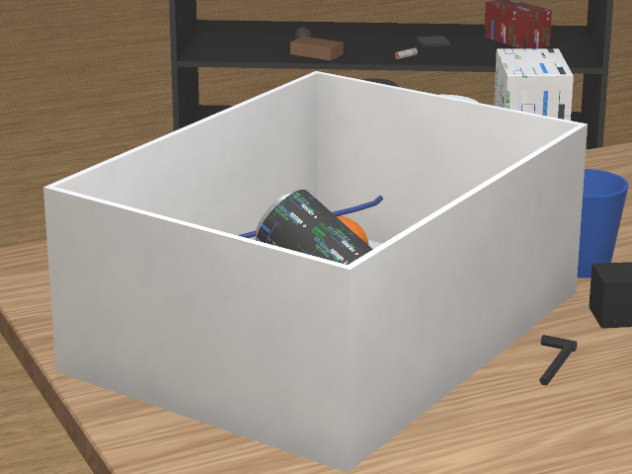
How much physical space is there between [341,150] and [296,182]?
0.055m

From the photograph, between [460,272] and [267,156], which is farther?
[267,156]

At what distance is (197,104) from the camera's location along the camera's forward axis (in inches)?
140.16

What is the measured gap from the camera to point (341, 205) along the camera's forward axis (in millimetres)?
1667

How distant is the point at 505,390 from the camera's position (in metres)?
1.365

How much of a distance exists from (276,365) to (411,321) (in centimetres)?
11.3

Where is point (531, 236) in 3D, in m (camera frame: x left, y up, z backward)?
(-0.191, 0.000, -1.433)

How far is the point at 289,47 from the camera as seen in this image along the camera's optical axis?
10.890 ft

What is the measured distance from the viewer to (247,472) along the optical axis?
1.242 meters

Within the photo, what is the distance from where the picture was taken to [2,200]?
11.873 ft

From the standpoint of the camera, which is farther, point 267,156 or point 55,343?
point 267,156

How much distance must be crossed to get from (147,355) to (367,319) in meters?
0.211

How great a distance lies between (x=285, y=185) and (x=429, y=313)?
36.8cm

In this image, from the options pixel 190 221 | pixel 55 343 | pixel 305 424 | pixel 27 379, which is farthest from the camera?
pixel 27 379

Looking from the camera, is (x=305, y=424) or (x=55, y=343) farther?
(x=55, y=343)

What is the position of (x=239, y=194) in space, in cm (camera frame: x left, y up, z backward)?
(7.4, 4.1, -156.1)

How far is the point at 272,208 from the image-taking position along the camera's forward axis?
142.1cm

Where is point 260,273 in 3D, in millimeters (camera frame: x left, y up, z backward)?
(42, -27, -1227)

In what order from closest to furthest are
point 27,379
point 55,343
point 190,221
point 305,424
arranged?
point 305,424 < point 55,343 < point 190,221 < point 27,379

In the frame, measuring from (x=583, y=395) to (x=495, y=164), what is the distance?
0.281 meters

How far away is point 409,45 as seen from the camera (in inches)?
131.25

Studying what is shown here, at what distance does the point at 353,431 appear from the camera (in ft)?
4.047

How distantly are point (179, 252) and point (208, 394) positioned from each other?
0.121 m
